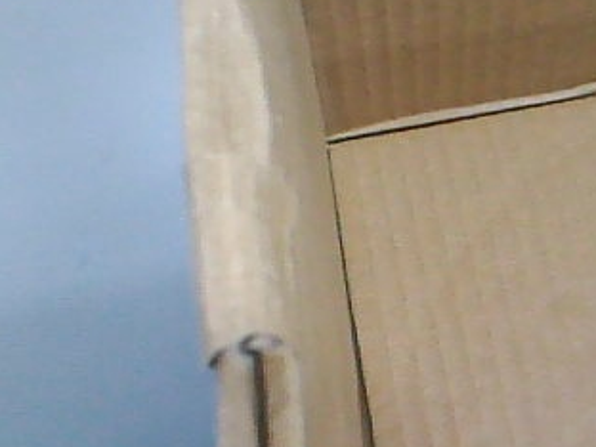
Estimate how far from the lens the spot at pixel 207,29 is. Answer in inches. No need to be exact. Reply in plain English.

The camera sees the spot at pixel 207,29 at a depth of 4 inches.

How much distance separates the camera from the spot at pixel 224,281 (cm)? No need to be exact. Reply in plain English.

The estimated depth of the spot at pixel 224,281 from the camera is 8 centimeters.

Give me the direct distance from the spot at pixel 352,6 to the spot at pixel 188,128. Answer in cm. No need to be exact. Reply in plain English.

The distance of the spot at pixel 352,6 from the spot at pixel 188,128 is about 19 centimeters.

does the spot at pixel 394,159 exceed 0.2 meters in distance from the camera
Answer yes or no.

Yes.

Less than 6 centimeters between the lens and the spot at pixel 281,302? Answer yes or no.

No.

